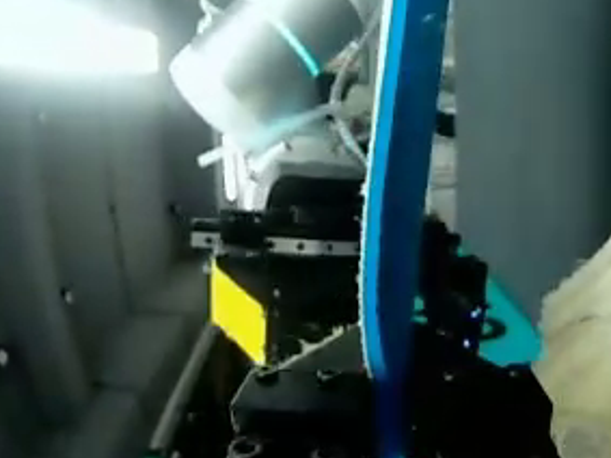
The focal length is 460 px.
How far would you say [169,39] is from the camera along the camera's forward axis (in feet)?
13.842

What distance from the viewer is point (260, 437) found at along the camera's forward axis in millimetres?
81

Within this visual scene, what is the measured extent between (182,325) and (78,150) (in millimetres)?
2162

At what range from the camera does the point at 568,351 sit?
14.4 cm

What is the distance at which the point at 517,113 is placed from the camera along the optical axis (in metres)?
0.394

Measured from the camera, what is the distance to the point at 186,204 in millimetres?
5164

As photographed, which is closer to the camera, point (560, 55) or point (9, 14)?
point (560, 55)

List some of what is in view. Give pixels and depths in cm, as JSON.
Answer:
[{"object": "insole", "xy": [389, 154], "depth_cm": 7.2}]

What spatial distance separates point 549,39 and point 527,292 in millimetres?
237

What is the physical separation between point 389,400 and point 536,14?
0.365m

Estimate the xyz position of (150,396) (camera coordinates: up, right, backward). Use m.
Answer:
(-1.551, -1.468, -3.853)

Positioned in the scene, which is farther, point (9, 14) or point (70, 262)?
point (70, 262)

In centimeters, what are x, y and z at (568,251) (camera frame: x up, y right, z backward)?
(-2.3, 20.1, -31.1)

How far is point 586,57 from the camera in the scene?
0.256 m

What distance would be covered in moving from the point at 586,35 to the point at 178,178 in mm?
5100

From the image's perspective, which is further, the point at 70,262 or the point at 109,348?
the point at 109,348

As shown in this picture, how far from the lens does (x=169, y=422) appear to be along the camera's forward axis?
148.67 inches

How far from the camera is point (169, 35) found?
421.0 cm
